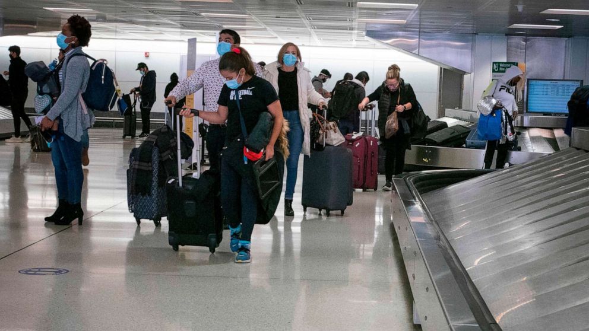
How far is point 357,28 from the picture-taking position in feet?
64.0

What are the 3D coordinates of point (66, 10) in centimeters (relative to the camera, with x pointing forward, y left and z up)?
(1823, 565, 385)

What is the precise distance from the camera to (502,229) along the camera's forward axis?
13.0 feet

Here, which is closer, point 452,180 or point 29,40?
point 452,180

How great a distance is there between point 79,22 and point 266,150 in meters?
2.22

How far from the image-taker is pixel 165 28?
2188 cm

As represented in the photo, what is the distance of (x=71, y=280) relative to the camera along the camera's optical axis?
436cm

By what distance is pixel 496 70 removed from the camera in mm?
18922

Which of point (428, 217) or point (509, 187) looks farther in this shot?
point (509, 187)

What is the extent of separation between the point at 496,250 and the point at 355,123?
32.6 ft

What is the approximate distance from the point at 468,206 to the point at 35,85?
23.5m

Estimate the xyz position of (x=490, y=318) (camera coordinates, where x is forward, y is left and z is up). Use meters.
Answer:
(2.31, -0.62, -0.48)

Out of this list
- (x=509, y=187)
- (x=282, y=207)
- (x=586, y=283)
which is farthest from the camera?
(x=282, y=207)

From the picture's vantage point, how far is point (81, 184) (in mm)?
6207

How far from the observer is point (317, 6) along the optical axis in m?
14.8

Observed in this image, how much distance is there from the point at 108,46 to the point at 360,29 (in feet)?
35.1

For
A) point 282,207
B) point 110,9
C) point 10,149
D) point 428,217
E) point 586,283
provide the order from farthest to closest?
point 110,9, point 10,149, point 282,207, point 428,217, point 586,283

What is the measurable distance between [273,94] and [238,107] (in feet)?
0.82

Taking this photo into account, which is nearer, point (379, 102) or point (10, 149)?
point (379, 102)

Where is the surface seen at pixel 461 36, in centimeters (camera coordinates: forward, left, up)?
(1917, -436, 337)

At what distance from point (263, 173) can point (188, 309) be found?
1.34 metres

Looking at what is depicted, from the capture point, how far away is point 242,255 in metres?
4.96

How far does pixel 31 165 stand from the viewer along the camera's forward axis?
37.3ft
